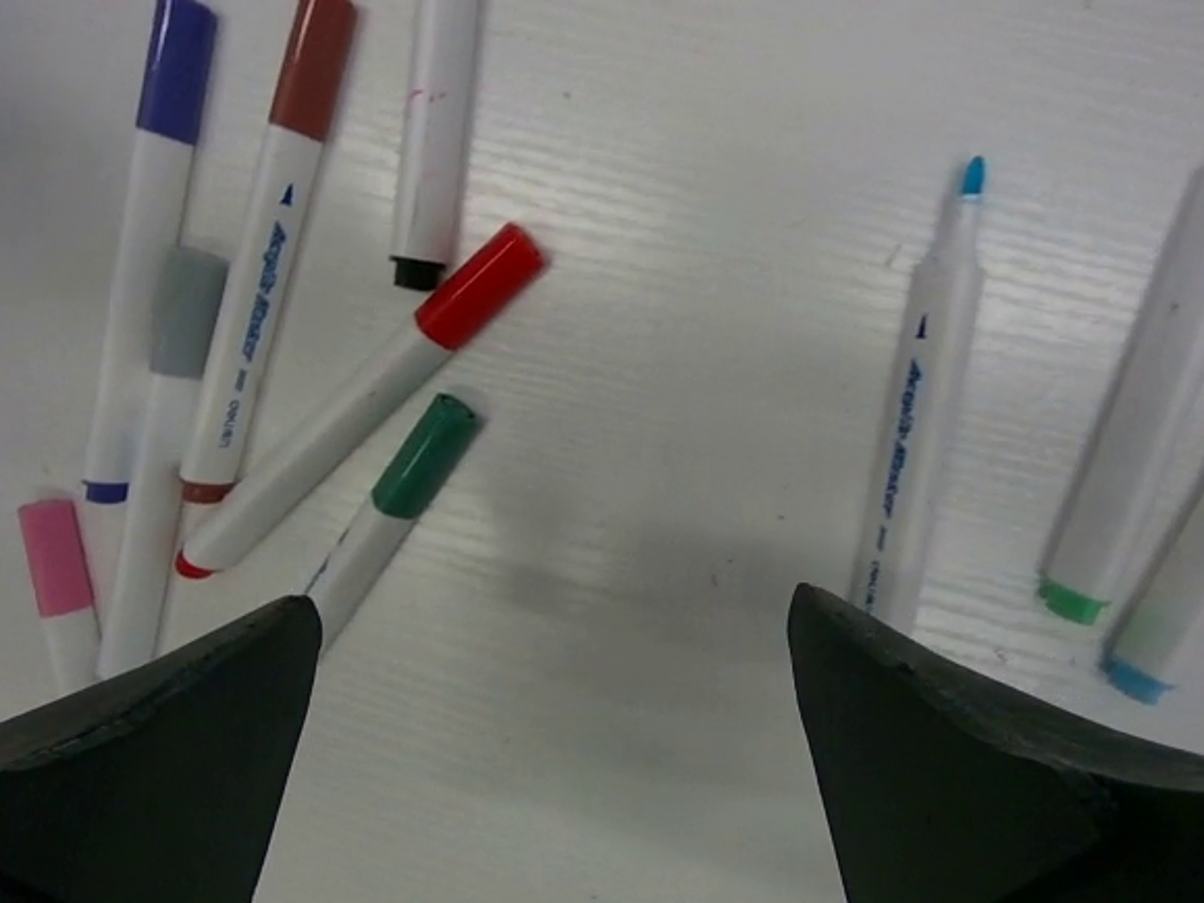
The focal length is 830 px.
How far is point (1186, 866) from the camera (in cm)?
5.3
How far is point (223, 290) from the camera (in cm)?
19.7
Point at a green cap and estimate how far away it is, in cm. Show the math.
Location: (443, 431)
Edge pixels: (389, 514), (463, 404)
Apparent size = sqrt((463 - 389)^2 + (514 - 404)^2) = 133 px
Physical size: about 3.2 cm
Distance = focal length * physical size / apparent size = 830 * 3.2 / 133 = 20.0 cm
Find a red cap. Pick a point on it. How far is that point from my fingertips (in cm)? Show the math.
Where the fingertips would meet: pixel (551, 612), depth: about 14.9 cm
Red cap: pixel (508, 261), depth: about 17.7 cm
Ahead = object depth - fingertip depth = 17.7 - 14.9 = 2.8 cm
Right of the fingertips: about -1.0 cm
Down from the fingertips: about -7.2 cm
Total distance = sqrt(ahead^2 + right^2 + down^2) = sqrt(2.8^2 + (-1.0)^2 + (-7.2)^2) = 7.8 cm
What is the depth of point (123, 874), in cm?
8.6
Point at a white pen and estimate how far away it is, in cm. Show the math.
Location: (934, 338)
Edge pixels: (890, 384), (959, 398)
Apparent size = sqrt((959 - 890)^2 + (398 - 384)^2) = 70 px
Physical size: about 1.4 cm
Distance = focal length * physical size / apparent size = 830 * 1.4 / 70 = 16.6 cm
